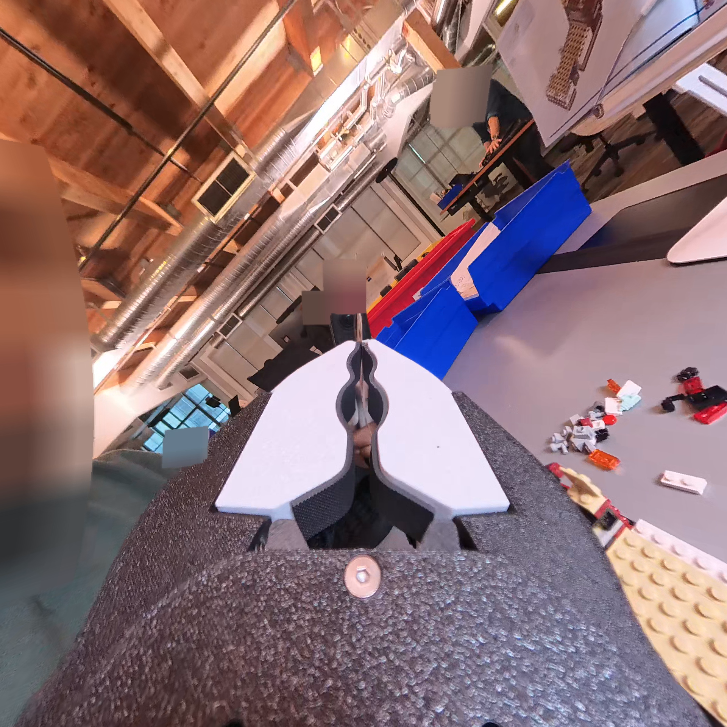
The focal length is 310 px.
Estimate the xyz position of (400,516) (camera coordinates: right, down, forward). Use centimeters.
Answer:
(0.9, 3.6, 7.2)

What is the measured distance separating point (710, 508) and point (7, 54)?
3.506 metres

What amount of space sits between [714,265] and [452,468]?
35.5 cm

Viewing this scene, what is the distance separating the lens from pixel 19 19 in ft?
5.909

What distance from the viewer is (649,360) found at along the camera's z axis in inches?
9.45

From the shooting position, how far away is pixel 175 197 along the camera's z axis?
12.651ft

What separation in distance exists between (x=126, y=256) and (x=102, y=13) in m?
2.447

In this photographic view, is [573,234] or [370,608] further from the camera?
[573,234]

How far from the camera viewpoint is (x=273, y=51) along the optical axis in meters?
3.328

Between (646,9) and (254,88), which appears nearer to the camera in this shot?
(646,9)

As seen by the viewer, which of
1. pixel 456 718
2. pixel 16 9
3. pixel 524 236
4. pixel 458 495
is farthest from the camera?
pixel 16 9

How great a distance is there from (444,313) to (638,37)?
13.87 inches

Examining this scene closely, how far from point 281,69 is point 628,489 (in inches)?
197.32

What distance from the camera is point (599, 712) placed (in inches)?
1.47

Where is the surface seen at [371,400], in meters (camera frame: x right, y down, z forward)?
(0.003, 0.012, 0.103)

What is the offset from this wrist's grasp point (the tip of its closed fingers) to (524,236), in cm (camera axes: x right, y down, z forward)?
(27.8, -21.2, 38.3)

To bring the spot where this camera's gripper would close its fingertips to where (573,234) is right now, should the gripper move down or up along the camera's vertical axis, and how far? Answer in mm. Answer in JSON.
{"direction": "up", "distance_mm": 226}

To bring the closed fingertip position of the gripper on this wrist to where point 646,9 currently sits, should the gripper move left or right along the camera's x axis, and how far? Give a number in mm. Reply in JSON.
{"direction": "right", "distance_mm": 189}

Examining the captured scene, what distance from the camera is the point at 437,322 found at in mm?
523

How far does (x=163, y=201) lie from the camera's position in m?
3.782

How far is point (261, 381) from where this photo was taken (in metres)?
1.290

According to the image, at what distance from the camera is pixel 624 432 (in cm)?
21.3

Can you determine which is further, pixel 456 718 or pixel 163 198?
pixel 163 198

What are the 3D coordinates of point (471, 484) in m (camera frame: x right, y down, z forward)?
(0.024, 0.027, 0.068)

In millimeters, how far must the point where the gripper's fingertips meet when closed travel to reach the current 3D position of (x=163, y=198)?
4798

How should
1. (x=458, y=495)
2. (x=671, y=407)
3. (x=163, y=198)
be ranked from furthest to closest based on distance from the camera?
(x=163, y=198), (x=671, y=407), (x=458, y=495)

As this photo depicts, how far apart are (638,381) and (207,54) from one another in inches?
164.98
